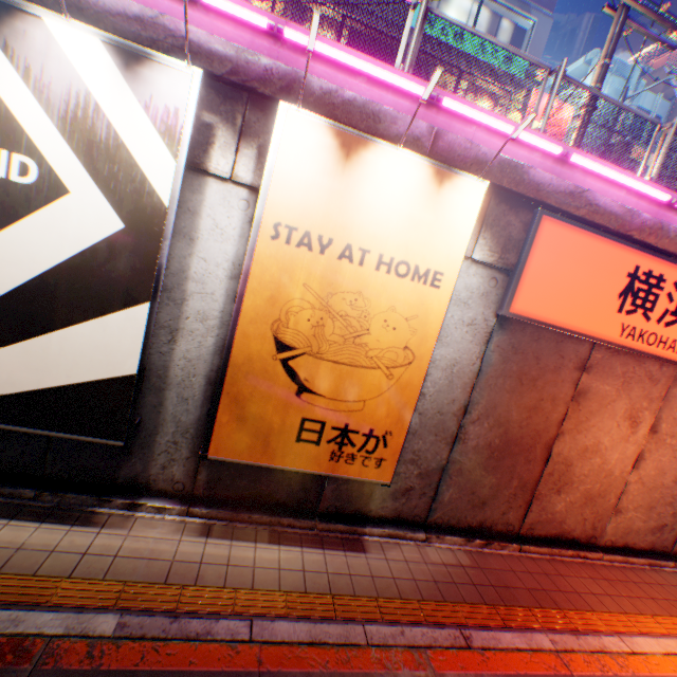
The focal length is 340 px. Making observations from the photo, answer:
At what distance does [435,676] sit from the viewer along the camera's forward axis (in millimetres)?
3848

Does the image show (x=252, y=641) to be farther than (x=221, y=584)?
No

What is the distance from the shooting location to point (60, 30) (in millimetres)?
3287

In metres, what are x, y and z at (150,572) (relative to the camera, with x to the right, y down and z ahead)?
(-2.28, 2.85, 4.11)

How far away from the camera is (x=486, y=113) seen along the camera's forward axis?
202 inches

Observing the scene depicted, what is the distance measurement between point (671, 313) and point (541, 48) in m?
16.1

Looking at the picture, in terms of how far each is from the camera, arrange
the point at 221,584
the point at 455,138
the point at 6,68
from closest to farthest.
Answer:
1. the point at 6,68
2. the point at 221,584
3. the point at 455,138

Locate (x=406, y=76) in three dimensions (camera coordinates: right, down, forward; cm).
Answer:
(97, -374, 484)

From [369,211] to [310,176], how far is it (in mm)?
809

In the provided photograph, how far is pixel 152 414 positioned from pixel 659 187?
914 cm

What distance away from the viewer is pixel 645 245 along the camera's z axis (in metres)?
5.64

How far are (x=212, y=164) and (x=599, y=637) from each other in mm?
8606

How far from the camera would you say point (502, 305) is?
5375mm

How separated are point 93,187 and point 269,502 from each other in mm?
4883

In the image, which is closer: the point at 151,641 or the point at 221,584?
the point at 151,641

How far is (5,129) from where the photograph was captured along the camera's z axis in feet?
11.0

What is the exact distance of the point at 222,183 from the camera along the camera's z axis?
14.5 feet

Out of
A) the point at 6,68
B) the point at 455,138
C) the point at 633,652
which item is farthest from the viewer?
the point at 633,652

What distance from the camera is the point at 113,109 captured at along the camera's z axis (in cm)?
349

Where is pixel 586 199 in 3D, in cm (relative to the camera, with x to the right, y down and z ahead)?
(377, -212, 515)

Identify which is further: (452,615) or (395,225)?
(452,615)

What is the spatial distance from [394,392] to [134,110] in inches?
174

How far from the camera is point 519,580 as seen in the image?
5707mm
